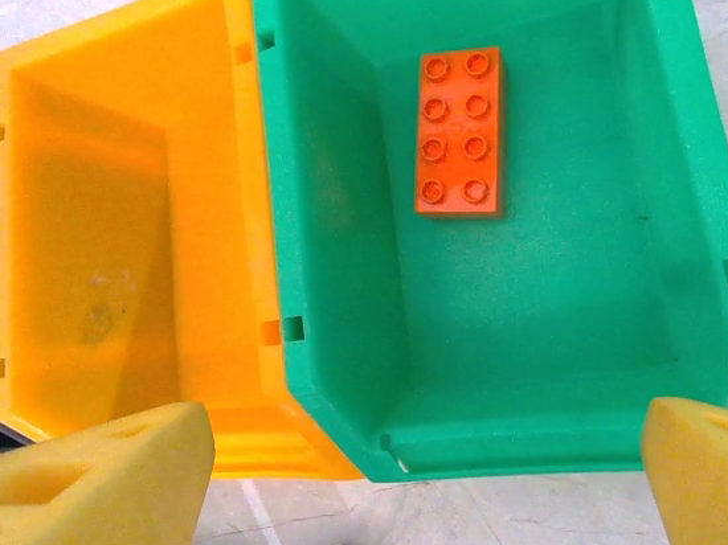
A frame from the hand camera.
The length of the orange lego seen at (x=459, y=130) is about 6.3 cm.
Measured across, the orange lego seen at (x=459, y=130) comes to 3.2 cm.
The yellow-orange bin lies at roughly 23.6 cm from the camera.
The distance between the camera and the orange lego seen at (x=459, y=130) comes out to 19.6 cm.
